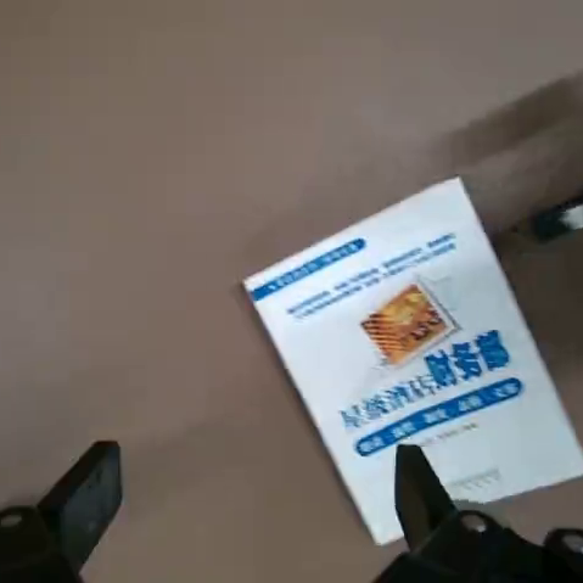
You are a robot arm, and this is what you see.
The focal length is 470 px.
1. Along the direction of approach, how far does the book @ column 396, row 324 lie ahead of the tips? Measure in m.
around 0.191 meters
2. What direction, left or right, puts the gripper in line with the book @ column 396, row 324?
right
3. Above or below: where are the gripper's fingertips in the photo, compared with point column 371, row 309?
below
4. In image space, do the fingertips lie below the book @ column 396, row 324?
yes
